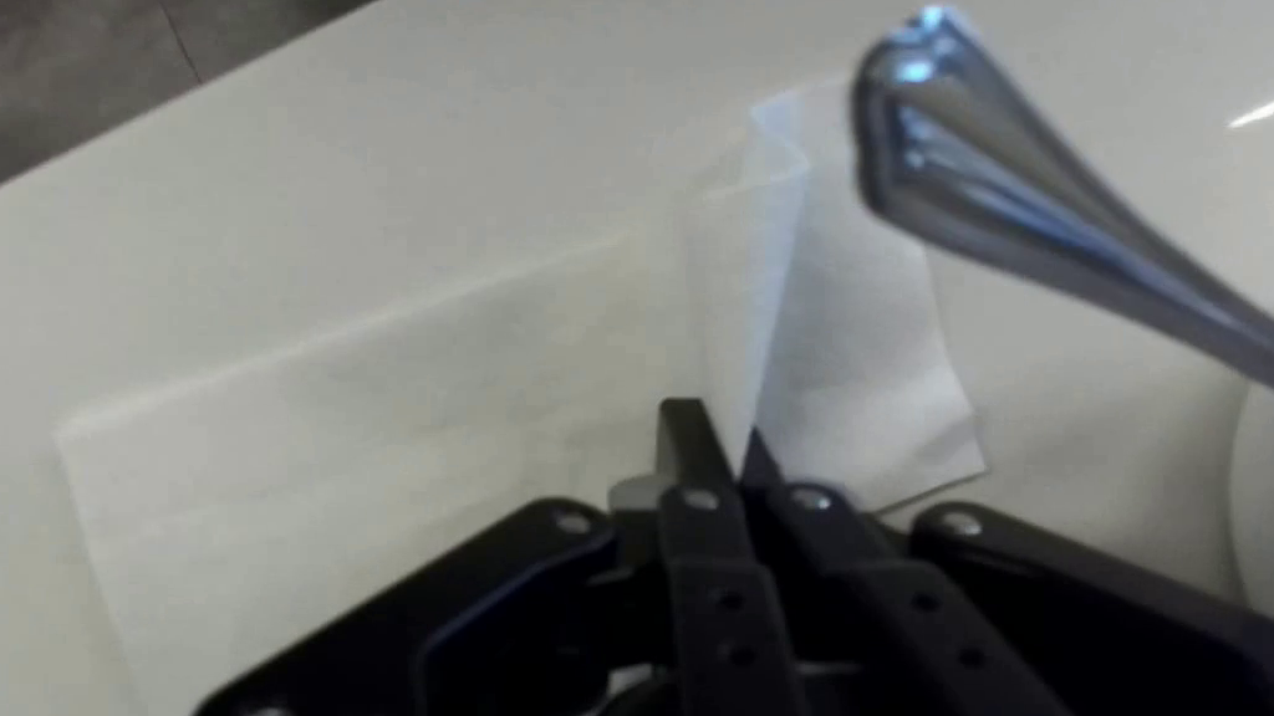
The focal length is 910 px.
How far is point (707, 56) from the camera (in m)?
0.18
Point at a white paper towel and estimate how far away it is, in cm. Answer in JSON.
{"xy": [280, 477], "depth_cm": 17.7}
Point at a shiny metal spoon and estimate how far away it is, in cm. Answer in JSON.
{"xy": [977, 179], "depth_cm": 10.3}
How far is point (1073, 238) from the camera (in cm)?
10.5
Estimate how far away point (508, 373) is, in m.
0.18
